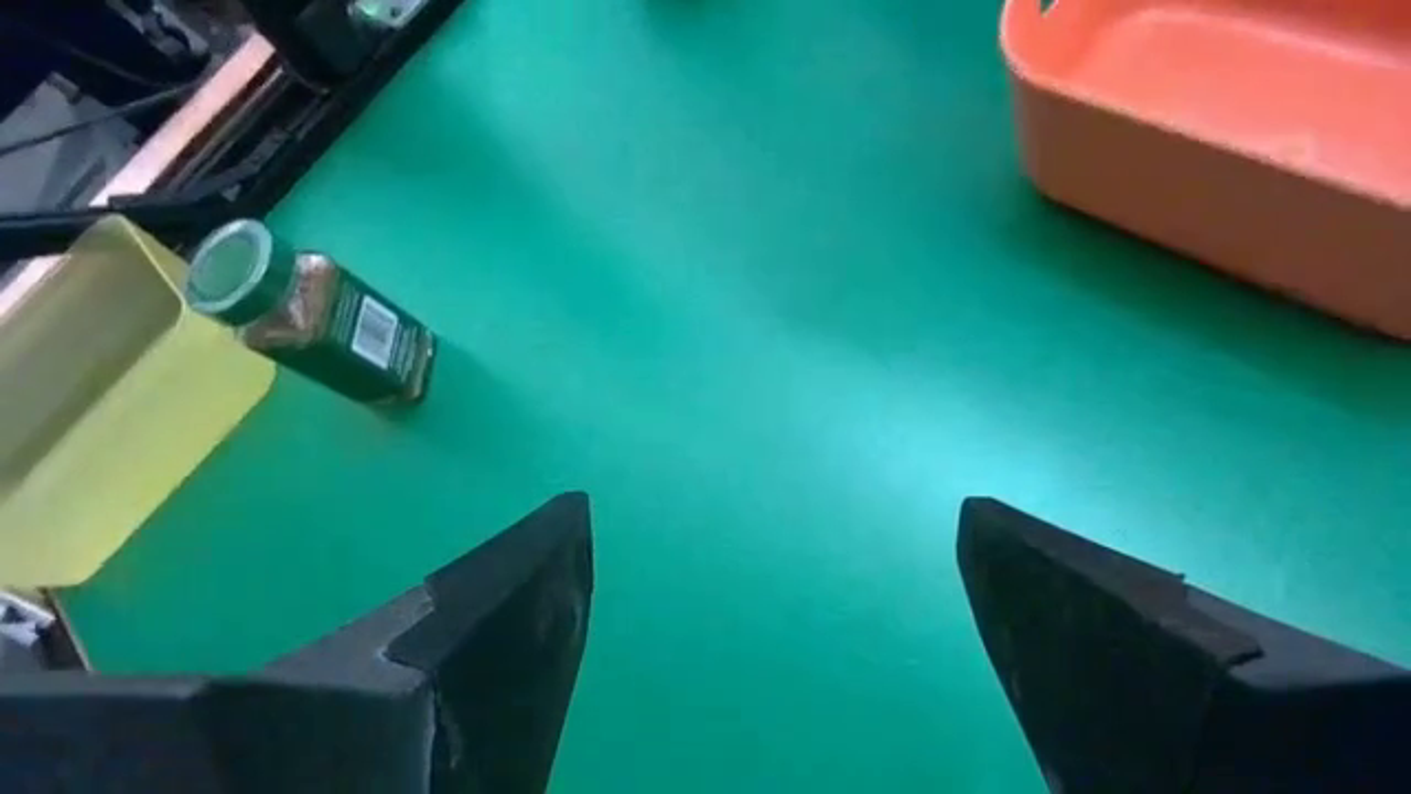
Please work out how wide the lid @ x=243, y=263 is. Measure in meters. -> 0.041
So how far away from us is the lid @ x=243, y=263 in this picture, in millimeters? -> 289
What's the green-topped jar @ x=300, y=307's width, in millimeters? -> 49
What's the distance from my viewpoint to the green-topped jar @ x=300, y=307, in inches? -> 11.9
